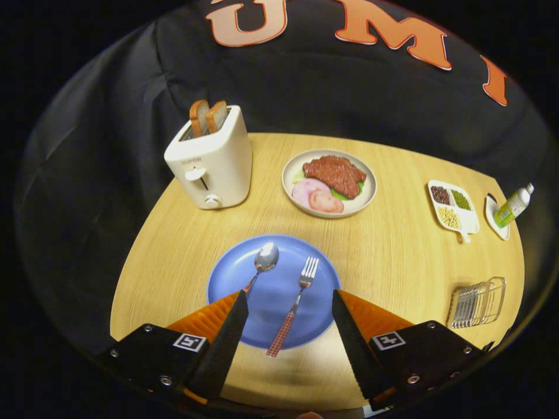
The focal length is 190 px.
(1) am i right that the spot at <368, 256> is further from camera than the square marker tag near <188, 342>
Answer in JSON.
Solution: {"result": true}
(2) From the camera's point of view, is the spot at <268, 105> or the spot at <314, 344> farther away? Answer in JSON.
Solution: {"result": "spot at <268, 105>"}
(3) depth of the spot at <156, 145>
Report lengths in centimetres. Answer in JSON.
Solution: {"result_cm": 63.2}
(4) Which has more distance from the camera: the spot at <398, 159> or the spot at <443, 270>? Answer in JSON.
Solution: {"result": "spot at <398, 159>"}
